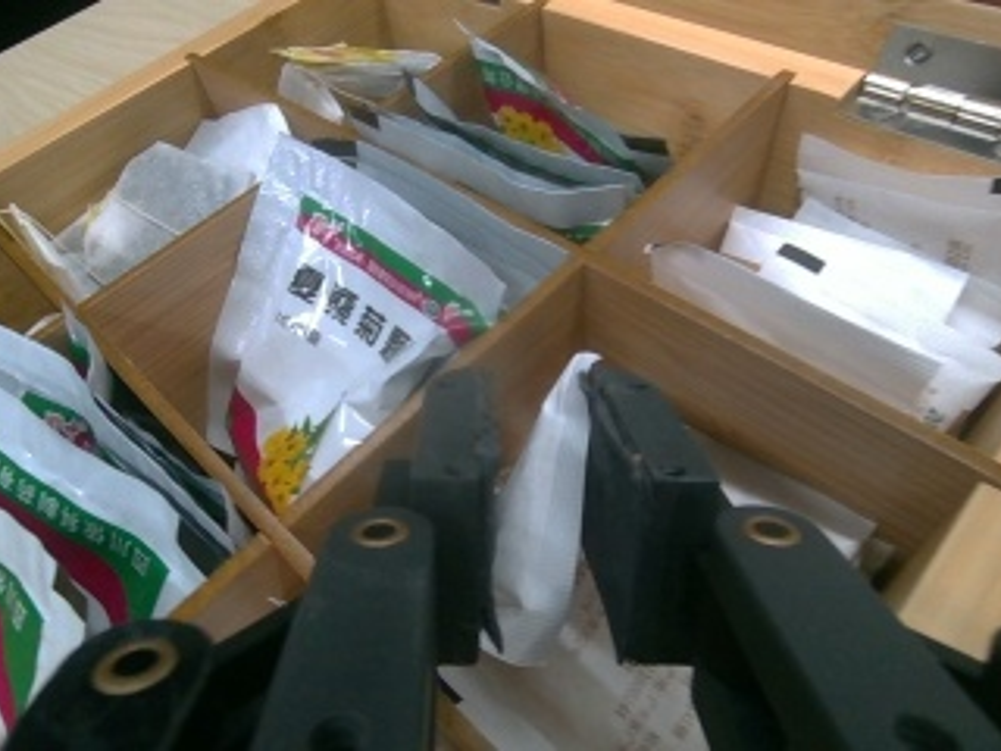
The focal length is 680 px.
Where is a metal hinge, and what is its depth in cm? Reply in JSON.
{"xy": [990, 101], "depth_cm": 13.1}
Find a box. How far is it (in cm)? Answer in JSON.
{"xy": [717, 76], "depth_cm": 15.6}
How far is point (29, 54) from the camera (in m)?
0.377
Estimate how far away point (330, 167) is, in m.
0.141
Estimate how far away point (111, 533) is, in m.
0.109
